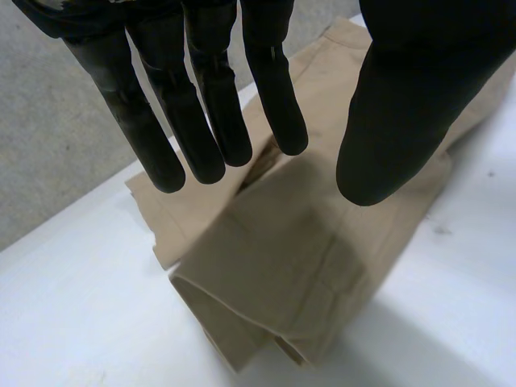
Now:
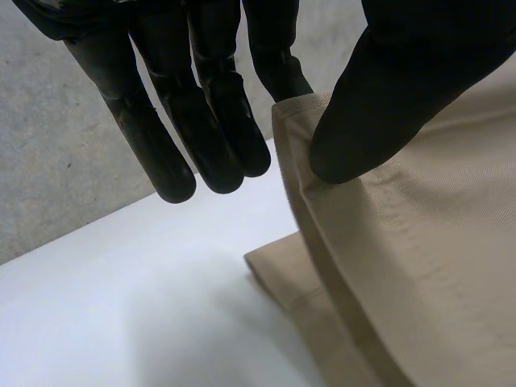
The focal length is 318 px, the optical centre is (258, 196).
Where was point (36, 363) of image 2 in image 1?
[71, 271]
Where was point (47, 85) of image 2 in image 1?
[37, 89]
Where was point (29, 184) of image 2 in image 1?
[42, 166]
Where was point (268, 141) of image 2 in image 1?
hidden
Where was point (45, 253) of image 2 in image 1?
[65, 214]
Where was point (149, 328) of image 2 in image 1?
[135, 242]
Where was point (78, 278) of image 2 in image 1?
[89, 224]
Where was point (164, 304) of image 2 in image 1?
[144, 227]
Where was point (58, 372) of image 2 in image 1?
[84, 273]
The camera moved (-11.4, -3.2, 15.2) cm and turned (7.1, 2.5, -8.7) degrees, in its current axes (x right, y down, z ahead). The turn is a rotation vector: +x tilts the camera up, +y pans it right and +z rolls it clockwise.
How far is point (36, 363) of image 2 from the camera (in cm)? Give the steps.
Match in image 1: (71, 271)
Lens distortion: small
With the camera's turn undone = (71, 271) rotated by (-7.1, -2.5, 8.7) degrees = (32, 284)
Disparity in y = 284 - 363 = -79 px
Pixels from centre = 284 - 196 = 88 px
Depth = (focal length * move down - pixels from centre * move ahead) / disparity = (318 * (-3.2) - 88 * 15.2) / (-79) = (-1017.6 - 1337.6) / (-79) = -2355.2 / (-79) = 29.8 cm
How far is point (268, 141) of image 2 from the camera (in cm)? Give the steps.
Match in image 1: hidden, so can't triangulate
Estimated depth ~ 66.7 cm
